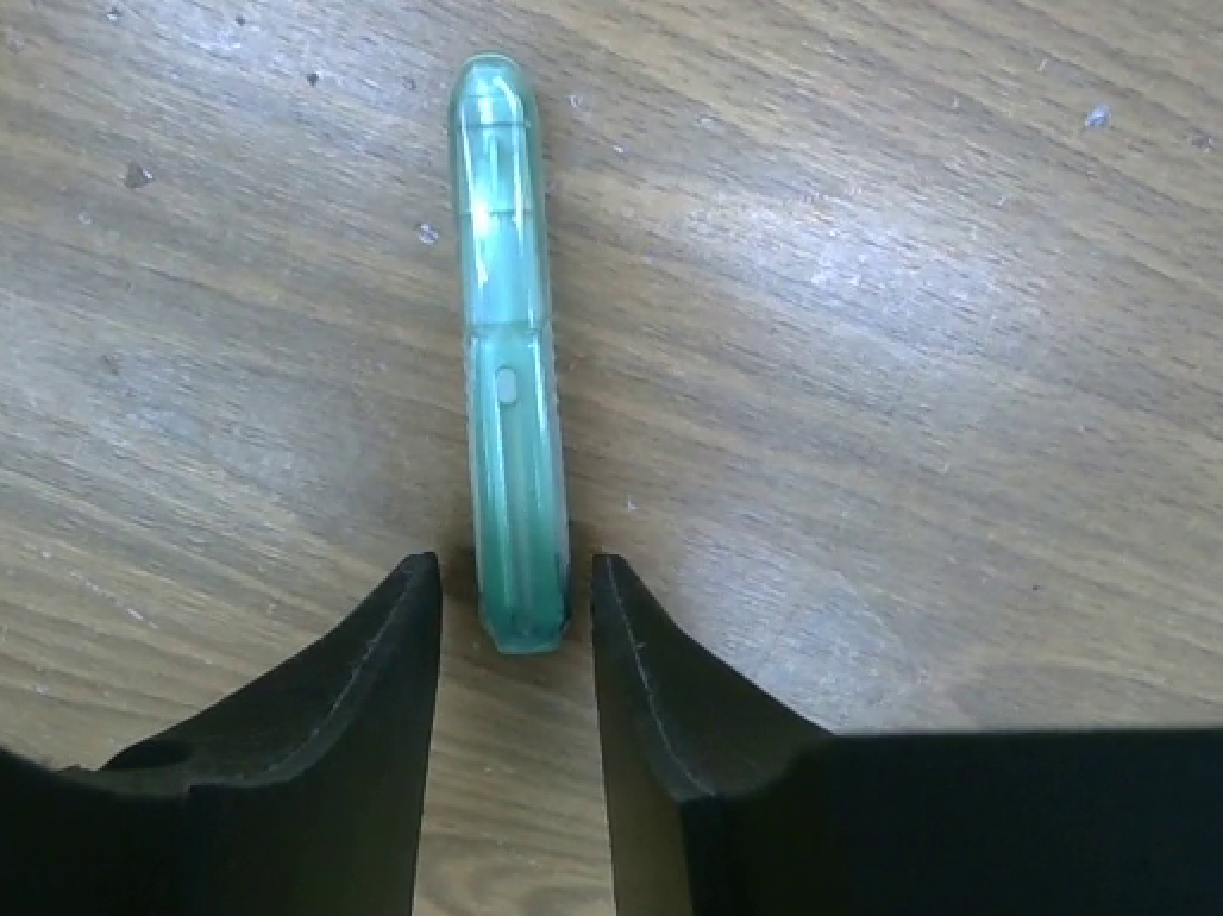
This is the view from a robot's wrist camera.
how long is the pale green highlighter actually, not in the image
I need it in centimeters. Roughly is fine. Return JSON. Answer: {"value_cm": 9}
